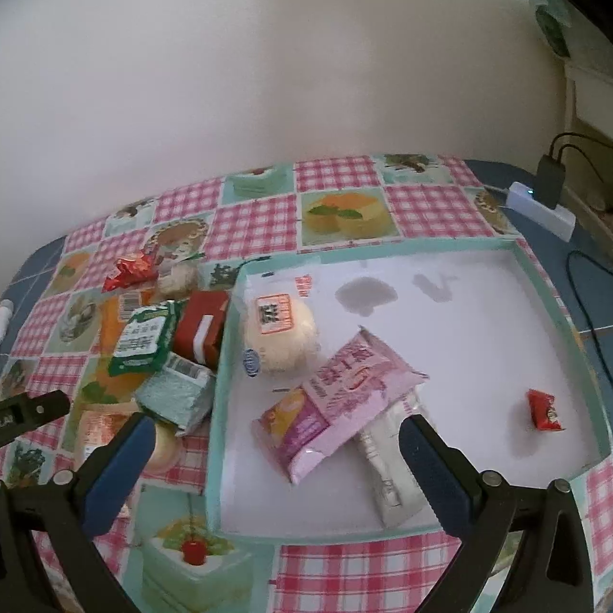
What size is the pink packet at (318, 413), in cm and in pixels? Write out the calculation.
Real size ~ 9.3 cm
Opposite edges: (270, 452), (395, 352)
Size in pixels = sqrt((395 - 270)**2 + (452 - 352)**2) = 160 px
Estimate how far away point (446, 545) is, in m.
0.12
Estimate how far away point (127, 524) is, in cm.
17.3
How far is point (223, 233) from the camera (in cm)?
36.9
